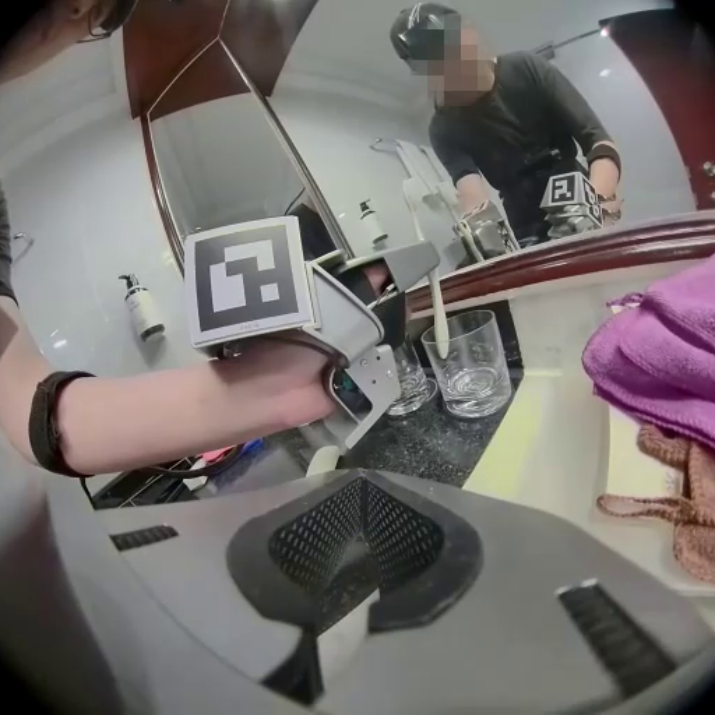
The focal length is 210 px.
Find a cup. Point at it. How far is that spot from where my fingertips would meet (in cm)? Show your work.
Where the fingertips would meet: pixel (352, 460), depth ≈ 10.7 cm
Cup: pixel (472, 376), depth ≈ 19.0 cm
Ahead = object depth - fingertip depth = 19.0 - 10.7 = 8.3 cm
Right of the fingertips ≈ 11.1 cm
Down from the fingertips ≈ -3.9 cm
Total distance = √(ahead² + right² + down²) = √(8.3² + 11.1² + (-3.9)²) = 14.4 cm
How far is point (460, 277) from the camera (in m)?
0.225
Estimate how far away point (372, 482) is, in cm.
9.5
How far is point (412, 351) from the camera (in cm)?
25.9
